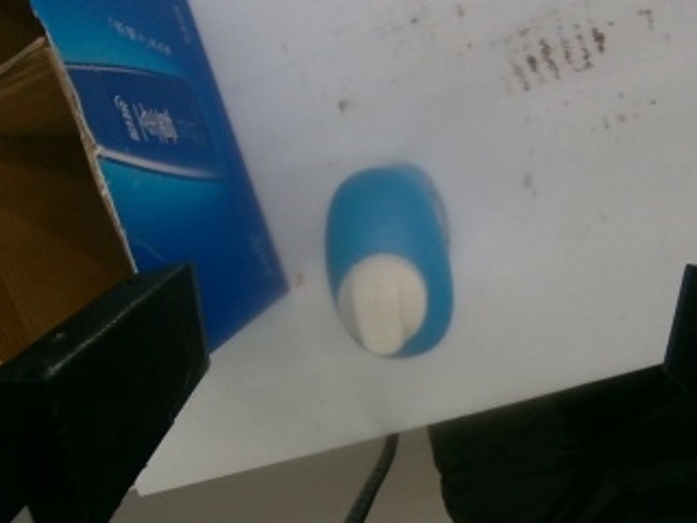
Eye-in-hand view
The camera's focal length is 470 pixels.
The real width of the blue bottle is roughly 4.9 cm.
distance from the blue box at (x=160, y=142) to the blue bottle at (x=390, y=260) is roughly 15.7 cm
Comparing the blue bottle with the blue box, the object at greater depth is the blue box.
